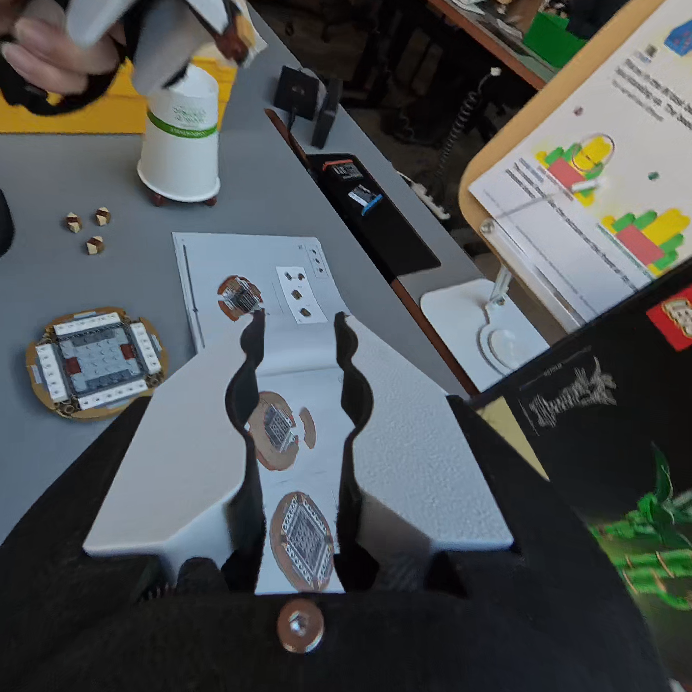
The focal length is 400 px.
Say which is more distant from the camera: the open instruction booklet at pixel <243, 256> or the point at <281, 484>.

The open instruction booklet at pixel <243, 256>.

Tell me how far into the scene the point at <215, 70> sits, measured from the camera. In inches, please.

Approximately 18.4 in.

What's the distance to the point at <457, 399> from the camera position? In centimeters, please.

Approximately 9.6 cm.

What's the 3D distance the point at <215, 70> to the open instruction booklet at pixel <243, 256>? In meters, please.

Approximately 0.235 m.

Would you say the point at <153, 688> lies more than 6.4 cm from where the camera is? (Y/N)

N.

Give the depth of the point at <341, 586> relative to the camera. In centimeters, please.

Approximately 30.3 cm.

